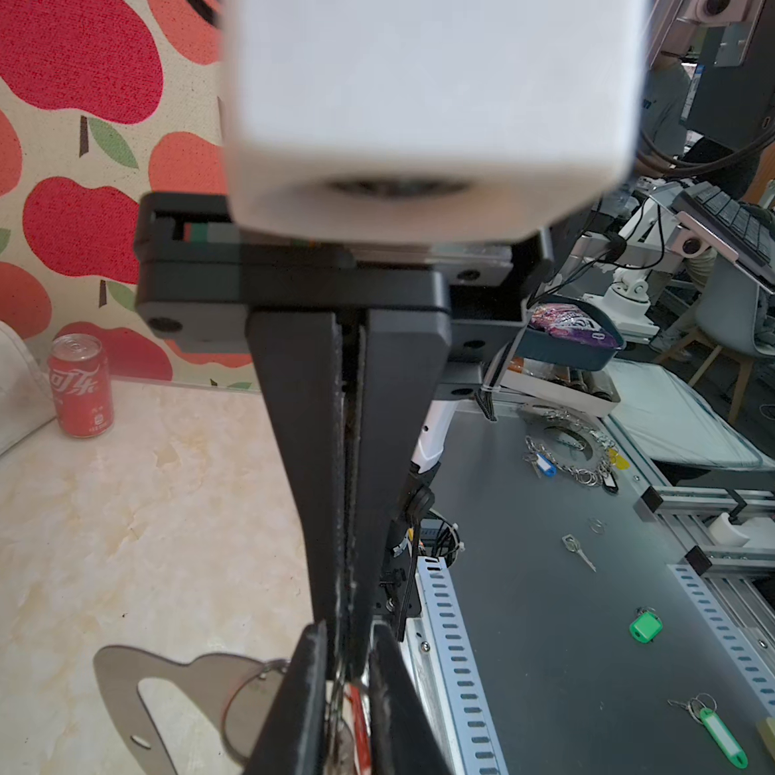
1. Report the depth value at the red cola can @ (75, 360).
52.1 cm
